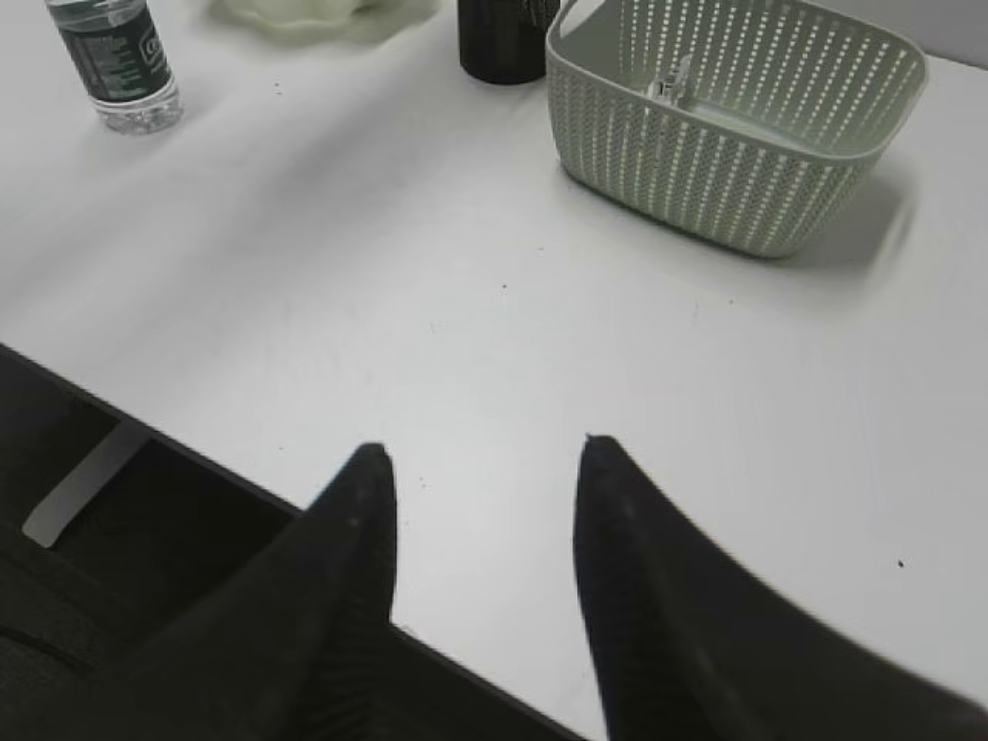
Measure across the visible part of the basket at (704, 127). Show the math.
Real span ≈ 19.6 cm
Edge pixels: (546, 42), (874, 163)
Span in the image = sqrt((874 - 546)^2 + (163 - 42)^2) = 350 px
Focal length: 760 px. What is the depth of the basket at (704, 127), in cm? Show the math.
Depth = focal length * real span / span in the image = 760 * 19.6 / 350 = 42.6 cm
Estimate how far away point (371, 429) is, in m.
0.386
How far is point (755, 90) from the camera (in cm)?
52.1
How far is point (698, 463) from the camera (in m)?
0.372
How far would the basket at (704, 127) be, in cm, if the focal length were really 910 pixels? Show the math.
Depth = focal length * real span / span in the image = 910 * 19.6 / 350 = 51.0 cm
